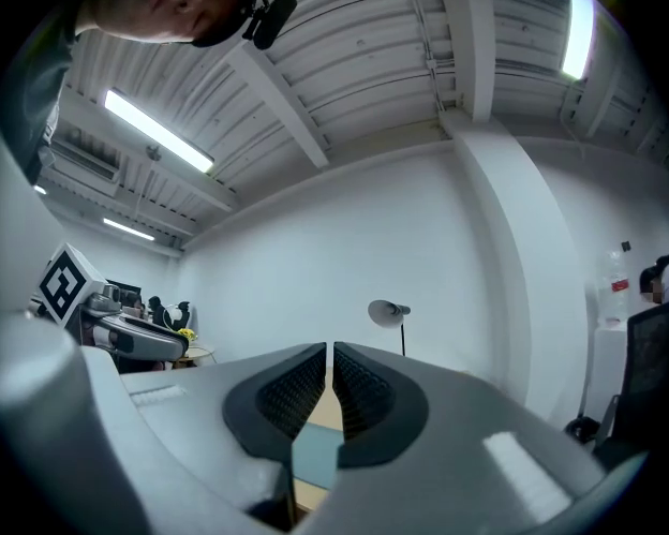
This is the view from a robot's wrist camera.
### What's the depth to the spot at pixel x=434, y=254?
about 100.5 cm

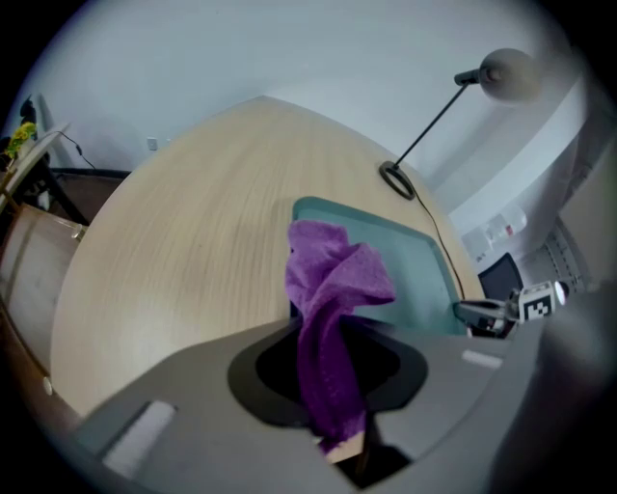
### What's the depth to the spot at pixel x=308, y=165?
about 23.7 cm

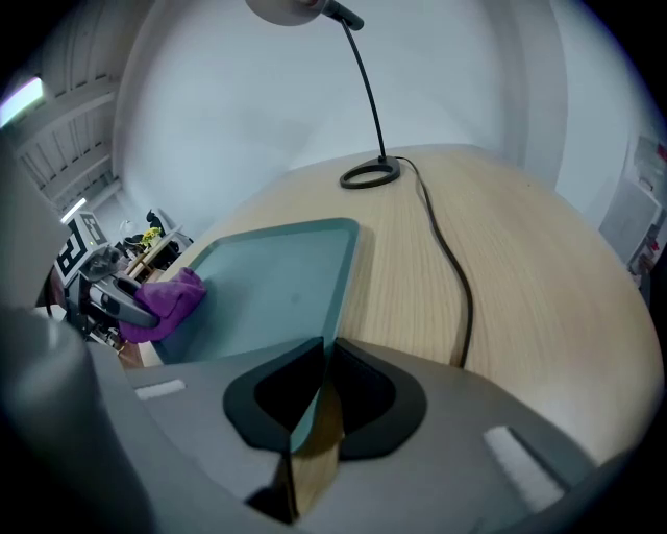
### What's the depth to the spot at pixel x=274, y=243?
about 22.4 cm

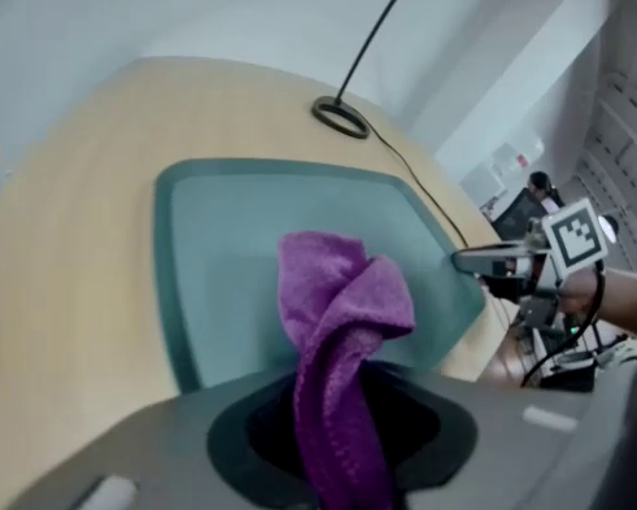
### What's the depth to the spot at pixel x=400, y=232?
about 23.0 cm

